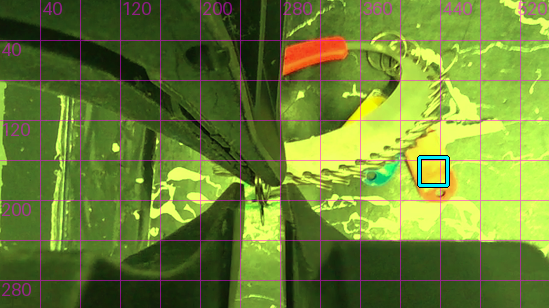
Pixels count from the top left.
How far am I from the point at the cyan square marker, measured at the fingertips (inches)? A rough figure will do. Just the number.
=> 5
